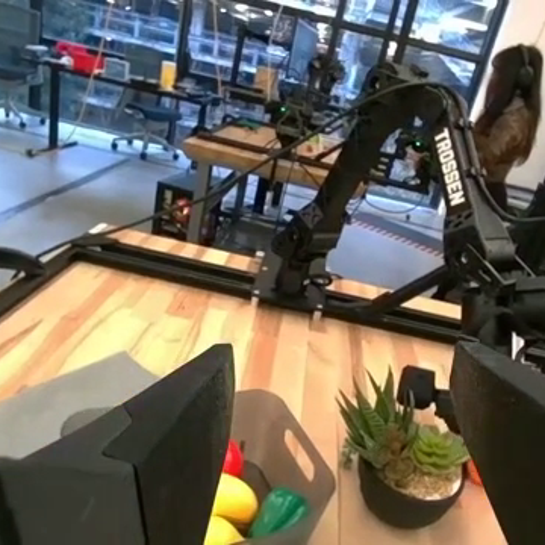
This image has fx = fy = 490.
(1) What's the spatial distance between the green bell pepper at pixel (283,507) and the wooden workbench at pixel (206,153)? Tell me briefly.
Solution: approx 182.5 cm
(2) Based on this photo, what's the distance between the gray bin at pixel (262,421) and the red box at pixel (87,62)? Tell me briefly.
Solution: Close to 452.1 cm.
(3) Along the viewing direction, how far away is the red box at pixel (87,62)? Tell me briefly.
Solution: Looks like 415.9 cm.
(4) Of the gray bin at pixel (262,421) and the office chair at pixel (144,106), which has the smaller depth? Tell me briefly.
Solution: Pretty sure it's the gray bin.
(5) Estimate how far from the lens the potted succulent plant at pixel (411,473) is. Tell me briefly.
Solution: Close to 44.1 cm.
